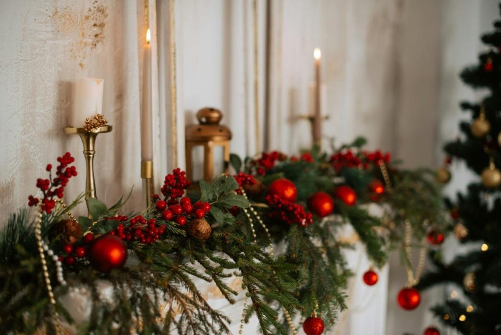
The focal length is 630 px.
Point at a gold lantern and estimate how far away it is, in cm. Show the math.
Location: (207, 141)
Endpoints: (203, 178), (212, 108)
Apparent size = sqrt((212 - 203)^2 + (178 - 108)^2) = 71 px
True size ≈ 14.7 cm
Depth = focal length * true size / apparent size = 630 * 14.7 / 71 = 130.4 cm
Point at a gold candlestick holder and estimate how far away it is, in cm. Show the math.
Location: (89, 155)
Endpoints: (87, 130), (89, 214)
Apparent size = sqrt((89 - 87)^2 + (214 - 130)^2) = 84 px
True size ≈ 15.1 cm
Depth = focal length * true size / apparent size = 630 * 15.1 / 84 = 113.2 cm
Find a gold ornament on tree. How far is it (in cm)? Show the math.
Location: (480, 124)
Endpoints: (478, 138), (483, 104)
Apparent size = sqrt((483 - 478)^2 + (138 - 104)^2) = 34 px
True size ≈ 9.0 cm
Depth = focal length * true size / apparent size = 630 * 9.0 / 34 = 166.8 cm
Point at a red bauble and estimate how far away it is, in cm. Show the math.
Location: (107, 253)
Endpoints: (90, 260), (125, 245)
Apparent size = sqrt((125 - 90)^2 + (260 - 245)^2) = 38 px
True size ≈ 5.9 cm
Depth = focal length * true size / apparent size = 630 * 5.9 / 38 = 97.8 cm
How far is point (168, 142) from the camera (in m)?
1.301
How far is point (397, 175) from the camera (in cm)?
165.3
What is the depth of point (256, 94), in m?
1.517
